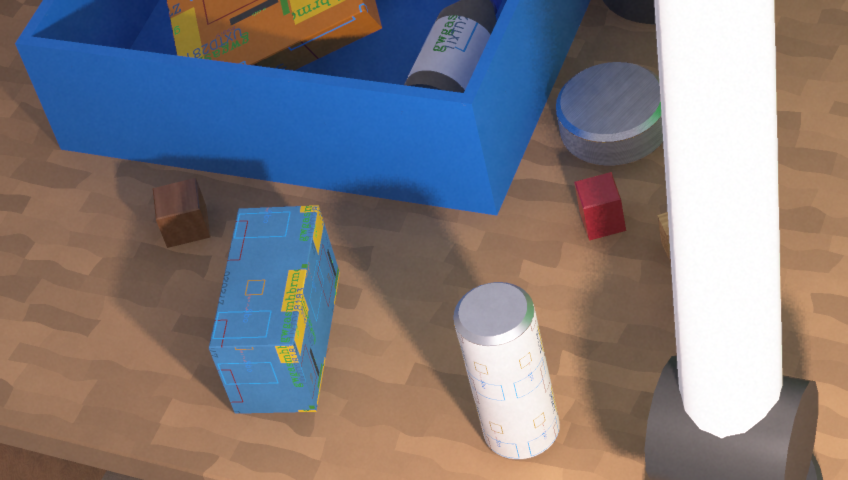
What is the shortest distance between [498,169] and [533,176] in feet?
0.142

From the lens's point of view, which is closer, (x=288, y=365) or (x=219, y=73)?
(x=288, y=365)

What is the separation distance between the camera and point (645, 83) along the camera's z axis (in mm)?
1675

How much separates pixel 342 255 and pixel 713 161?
1.680ft

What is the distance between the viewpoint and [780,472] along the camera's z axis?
132.8 centimetres

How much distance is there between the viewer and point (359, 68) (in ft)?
5.873

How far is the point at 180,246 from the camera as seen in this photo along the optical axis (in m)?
1.697

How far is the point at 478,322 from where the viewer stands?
4.653 feet

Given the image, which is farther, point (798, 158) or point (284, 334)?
point (798, 158)

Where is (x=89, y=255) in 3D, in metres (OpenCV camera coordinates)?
(-0.260, 0.012, 1.708)

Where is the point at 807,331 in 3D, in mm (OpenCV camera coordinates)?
(268, 64, 1535)

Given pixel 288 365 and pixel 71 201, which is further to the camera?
pixel 71 201

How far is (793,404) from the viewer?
1.334 metres

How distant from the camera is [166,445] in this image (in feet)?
5.150

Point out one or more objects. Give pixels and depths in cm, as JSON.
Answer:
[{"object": "can", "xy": [507, 370], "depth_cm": 142.9}]

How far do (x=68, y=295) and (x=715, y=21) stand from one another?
705 millimetres

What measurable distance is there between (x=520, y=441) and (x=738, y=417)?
204mm

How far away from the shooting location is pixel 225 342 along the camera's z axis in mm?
1521
